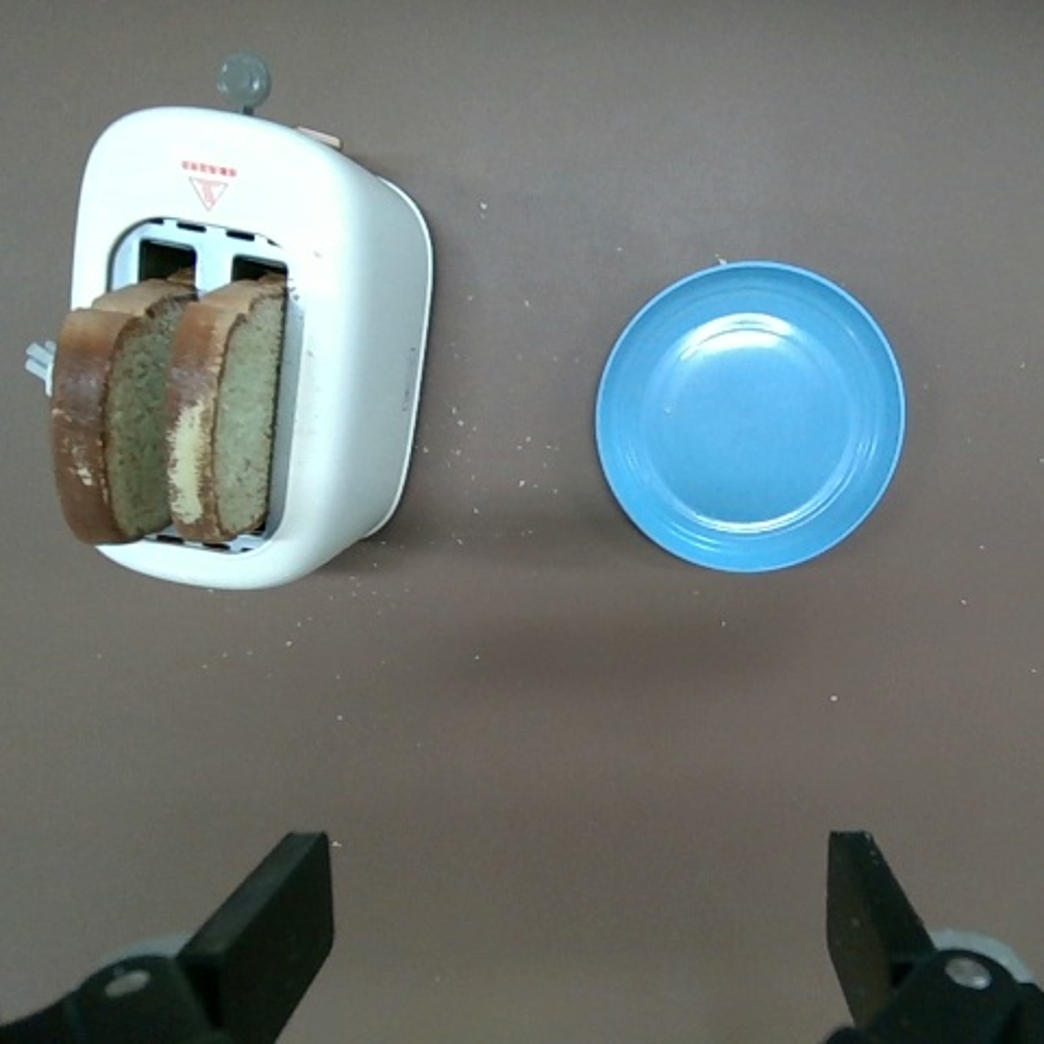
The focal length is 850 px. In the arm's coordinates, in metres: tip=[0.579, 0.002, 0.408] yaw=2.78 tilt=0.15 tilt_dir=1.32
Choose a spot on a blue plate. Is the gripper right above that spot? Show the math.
Blue plate: at (751, 390)
Going straight down, the gripper lands at: (608, 482)
Gap right in the image: about 0.096 m
Gap up in the image: about 0.055 m
Image right, in the arm's axes = (cos(yaw), sin(yaw)) = (cos(2.78), sin(2.78)) = (-0.935, 0.354)
Image up, in the arm's axes = (-sin(yaw), cos(yaw)) = (-0.354, -0.935)
Move = gap right * image right + gap up * image up = 0.096 * (-0.935, 0.354) + 0.055 * (-0.354, -0.935) = (-0.109, -0.017) m
Target = tip + move = (0.579, 0.002) + (-0.109, -0.017) = (0.470, -0.015) m
Distance to move = sqrt((-0.109)^2 + (-0.017)^2) = 0.110 m
Lined up (within 0.02 m)? 0.110 >= 0.02, so no
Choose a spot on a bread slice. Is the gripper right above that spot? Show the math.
Bread slice: at (225, 364)
Going straight down, the gripper lands at: (608, 482)
Gap right in the image: about -0.142 m
Gap up in the image: about 0.088 m
Image right, in the arm's axes = (cos(yaw), sin(yaw)) = (cos(2.78), sin(2.78)) = (-0.935, 0.354)
Image up, in the arm's axes = (-sin(yaw), cos(yaw)) = (-0.354, -0.935)
Move = gap right * image right + gap up * image up = -0.142 * (-0.935, 0.354) + 0.088 * (-0.354, -0.935) = (0.102, -0.133) m
Target = tip + move = (0.579, 0.002) + (0.102, -0.133) = (0.681, -0.131) m
Distance to move = sqrt(0.102^2 + (-0.133)^2) = 0.168 m
Lined up (within 0.02 m)? 0.168 >= 0.02, so no
